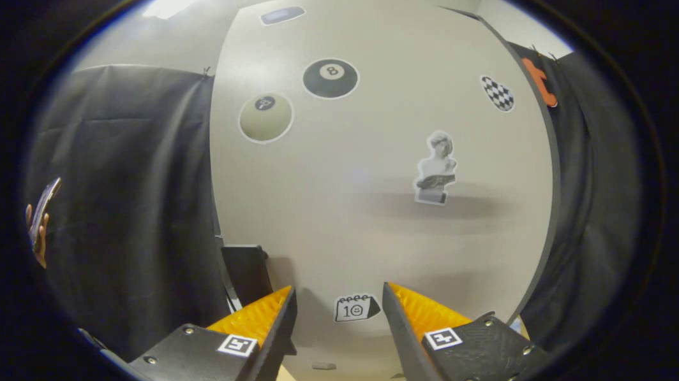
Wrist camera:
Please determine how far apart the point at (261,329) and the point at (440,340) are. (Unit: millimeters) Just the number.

85

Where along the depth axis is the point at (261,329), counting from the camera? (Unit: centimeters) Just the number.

7.7

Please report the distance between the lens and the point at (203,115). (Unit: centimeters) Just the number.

71.3

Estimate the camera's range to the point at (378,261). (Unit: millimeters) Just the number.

156

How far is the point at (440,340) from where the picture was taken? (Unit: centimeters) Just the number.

5.7

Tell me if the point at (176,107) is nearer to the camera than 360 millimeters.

nope

